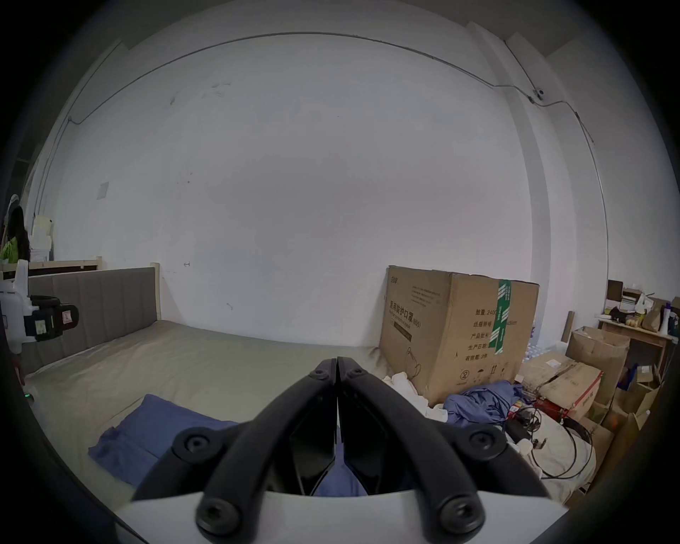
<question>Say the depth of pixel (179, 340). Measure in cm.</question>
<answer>Pixel (179, 340) sits about 80.8 centimeters away.</answer>
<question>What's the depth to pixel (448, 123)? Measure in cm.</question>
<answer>Its depth is about 112.9 centimeters.</answer>
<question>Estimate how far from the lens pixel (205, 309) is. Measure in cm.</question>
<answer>About 106.4 centimeters.</answer>
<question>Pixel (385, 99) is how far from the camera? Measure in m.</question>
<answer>Close to 1.082 meters.</answer>
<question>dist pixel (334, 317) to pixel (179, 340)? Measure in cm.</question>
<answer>My estimate is 89.3 centimeters.</answer>
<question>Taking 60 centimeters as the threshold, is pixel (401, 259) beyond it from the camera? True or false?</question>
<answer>true</answer>
